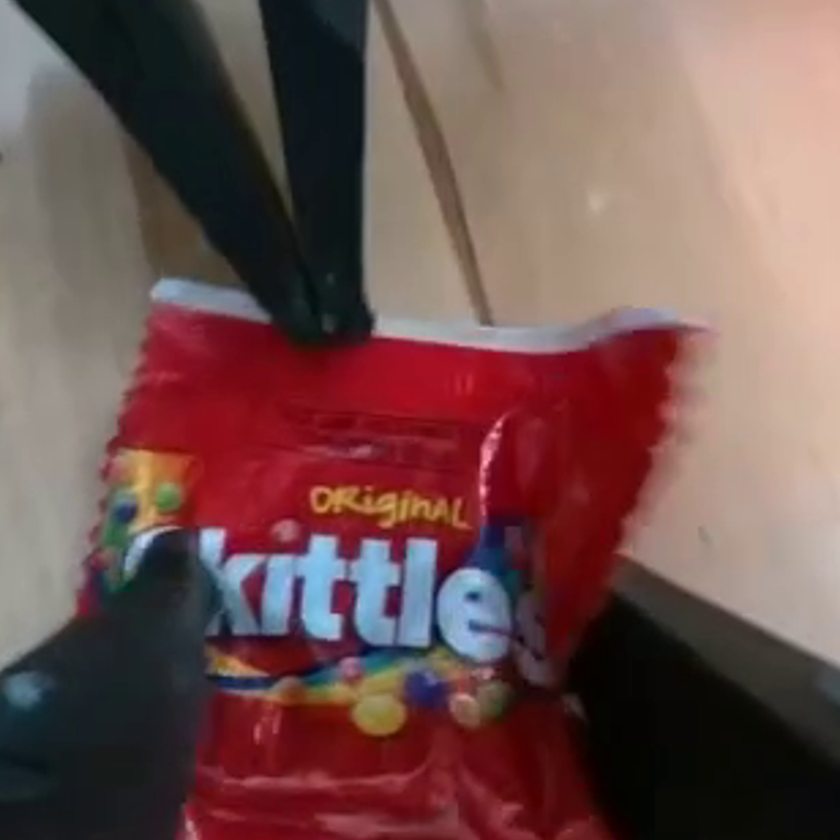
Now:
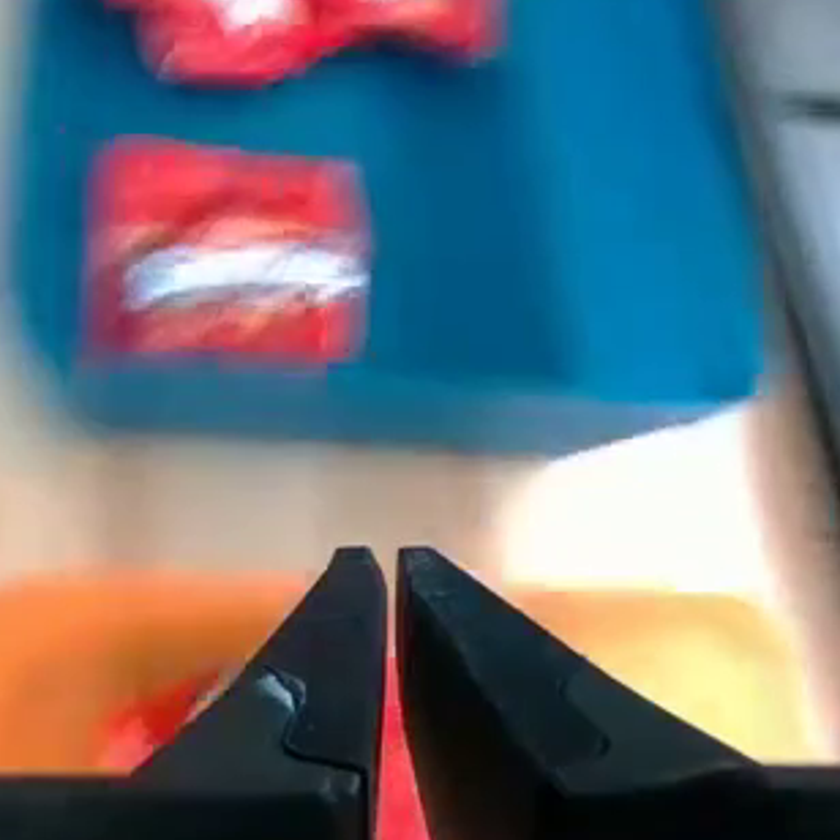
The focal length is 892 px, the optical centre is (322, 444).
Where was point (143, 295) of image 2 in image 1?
out of view
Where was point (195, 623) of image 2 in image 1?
out of view
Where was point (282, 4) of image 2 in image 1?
out of view
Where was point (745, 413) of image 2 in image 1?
out of view
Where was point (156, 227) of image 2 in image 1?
out of view
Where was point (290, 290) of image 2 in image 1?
out of view
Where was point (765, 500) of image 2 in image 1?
out of view
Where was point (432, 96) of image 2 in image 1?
out of view
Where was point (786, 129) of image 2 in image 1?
out of view
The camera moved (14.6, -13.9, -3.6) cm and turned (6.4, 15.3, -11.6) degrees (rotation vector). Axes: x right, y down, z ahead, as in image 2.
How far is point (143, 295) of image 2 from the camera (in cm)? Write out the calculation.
Same point in image 1: out of view, so can't triangulate
Depth ≈ 23.5 cm
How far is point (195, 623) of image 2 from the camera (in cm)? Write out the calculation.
Same point in image 1: out of view, so can't triangulate
Depth ≈ 22.0 cm
